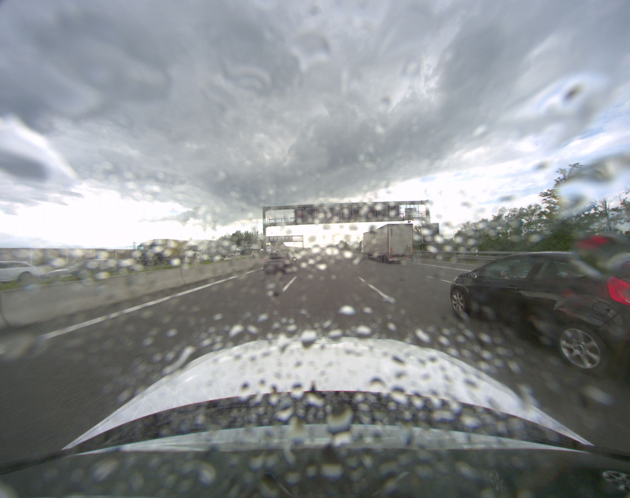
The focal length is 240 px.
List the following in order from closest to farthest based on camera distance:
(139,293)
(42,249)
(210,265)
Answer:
(139,293) → (210,265) → (42,249)

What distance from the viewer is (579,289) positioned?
309cm

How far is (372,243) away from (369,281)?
20583mm

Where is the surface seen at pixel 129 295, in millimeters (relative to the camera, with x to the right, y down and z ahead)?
(-6211, 1534, 7699)

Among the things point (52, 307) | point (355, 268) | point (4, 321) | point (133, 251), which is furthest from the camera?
point (133, 251)

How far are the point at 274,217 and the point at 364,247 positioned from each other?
48.8 ft

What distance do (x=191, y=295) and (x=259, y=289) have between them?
232 cm

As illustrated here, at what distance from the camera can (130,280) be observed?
25.9 feet

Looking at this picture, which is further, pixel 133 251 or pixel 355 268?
pixel 133 251

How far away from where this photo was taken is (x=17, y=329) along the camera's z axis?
15.7ft

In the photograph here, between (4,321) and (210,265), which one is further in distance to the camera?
(210,265)

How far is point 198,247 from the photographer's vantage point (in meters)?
41.5

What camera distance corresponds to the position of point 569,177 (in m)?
28.2

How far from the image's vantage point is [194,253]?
39249 millimetres

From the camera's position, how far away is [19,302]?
5.00m

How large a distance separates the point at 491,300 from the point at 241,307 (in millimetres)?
5680

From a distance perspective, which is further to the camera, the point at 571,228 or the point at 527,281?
the point at 571,228

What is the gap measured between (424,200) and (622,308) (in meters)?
37.0

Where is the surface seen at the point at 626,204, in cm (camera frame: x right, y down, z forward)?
(3344, -462, 2568)

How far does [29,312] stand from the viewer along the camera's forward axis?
5120 mm

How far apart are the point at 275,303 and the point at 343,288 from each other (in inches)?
135

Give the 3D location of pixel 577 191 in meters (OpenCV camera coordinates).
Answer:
(29.32, -6.34, 26.83)

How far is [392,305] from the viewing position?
6435 mm
